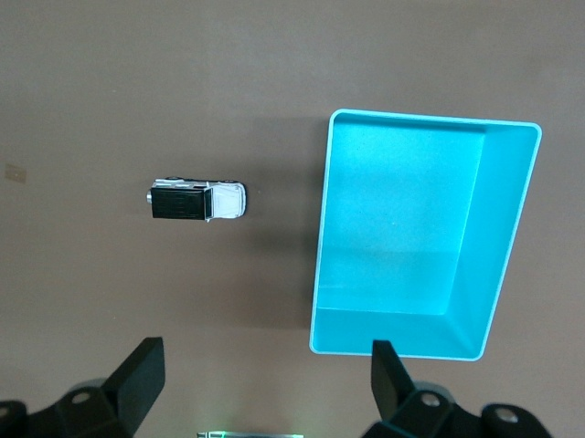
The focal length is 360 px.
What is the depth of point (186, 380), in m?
0.611
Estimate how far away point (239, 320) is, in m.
0.577
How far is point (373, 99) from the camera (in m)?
0.478
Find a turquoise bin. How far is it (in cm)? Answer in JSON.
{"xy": [425, 191], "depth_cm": 51.6}
